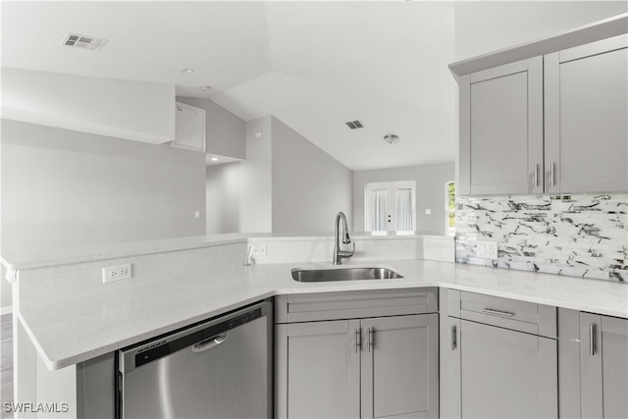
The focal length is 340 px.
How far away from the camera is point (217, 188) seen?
26.4 feet

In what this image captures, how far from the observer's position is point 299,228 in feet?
25.1

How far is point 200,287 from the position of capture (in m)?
1.73

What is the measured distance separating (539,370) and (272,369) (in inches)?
47.4

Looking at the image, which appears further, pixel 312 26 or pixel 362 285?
pixel 312 26

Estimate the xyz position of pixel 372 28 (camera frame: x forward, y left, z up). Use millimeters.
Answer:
(3207, -546, 1688)

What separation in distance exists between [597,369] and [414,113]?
500 cm

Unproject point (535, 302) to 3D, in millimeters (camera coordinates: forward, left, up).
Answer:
(1524, -983, -414)

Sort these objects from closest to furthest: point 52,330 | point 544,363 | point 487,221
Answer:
point 52,330, point 544,363, point 487,221

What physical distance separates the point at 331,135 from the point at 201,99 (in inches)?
107

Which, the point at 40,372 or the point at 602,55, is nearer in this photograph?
the point at 40,372

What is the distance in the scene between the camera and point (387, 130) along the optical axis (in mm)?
6641

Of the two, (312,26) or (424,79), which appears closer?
(312,26)

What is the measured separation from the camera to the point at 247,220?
731cm

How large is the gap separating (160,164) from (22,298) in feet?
15.2

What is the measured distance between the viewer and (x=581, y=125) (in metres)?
1.68

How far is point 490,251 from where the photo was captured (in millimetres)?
2252

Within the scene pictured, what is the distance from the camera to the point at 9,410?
210 cm

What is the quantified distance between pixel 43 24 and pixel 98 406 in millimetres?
3356

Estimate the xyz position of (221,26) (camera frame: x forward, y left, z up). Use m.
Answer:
(3.56, 0.96, 1.90)

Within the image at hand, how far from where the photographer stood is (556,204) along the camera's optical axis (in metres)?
2.02

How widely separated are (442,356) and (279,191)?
18.5 feet

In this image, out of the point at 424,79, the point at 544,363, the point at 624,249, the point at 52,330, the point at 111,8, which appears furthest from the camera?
the point at 424,79
